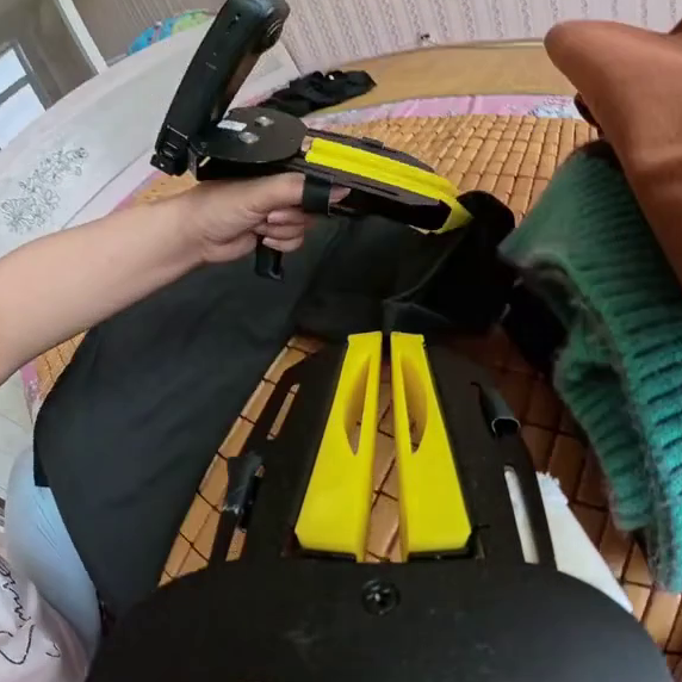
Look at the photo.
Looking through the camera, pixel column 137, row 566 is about 12.8 inches away.
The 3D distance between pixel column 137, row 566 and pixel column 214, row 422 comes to 8.6 inches.
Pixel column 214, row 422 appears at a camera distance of 16.0 inches.
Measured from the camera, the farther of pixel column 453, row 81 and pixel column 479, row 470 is pixel column 453, row 81.
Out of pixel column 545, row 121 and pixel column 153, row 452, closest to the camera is pixel column 153, row 452.
